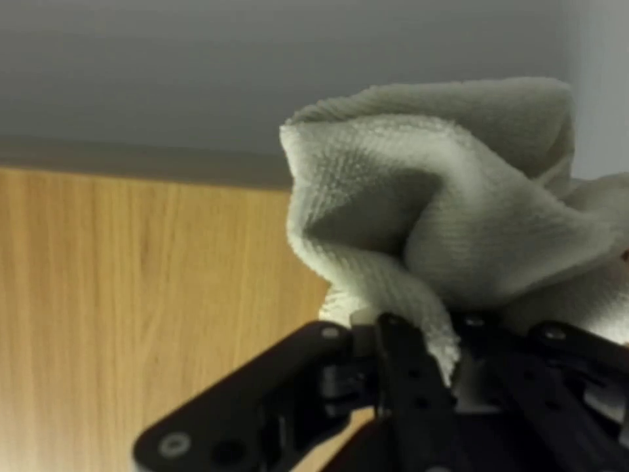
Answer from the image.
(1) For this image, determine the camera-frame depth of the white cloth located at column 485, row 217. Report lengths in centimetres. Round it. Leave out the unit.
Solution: 13
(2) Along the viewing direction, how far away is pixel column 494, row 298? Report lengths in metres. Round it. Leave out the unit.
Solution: 0.14
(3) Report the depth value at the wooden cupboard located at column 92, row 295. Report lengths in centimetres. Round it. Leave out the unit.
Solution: 21
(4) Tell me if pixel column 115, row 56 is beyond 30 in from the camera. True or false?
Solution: false
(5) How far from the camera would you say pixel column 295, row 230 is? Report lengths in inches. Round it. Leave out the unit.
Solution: 6
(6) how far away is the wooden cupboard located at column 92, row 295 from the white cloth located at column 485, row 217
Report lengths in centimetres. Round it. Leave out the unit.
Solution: 17
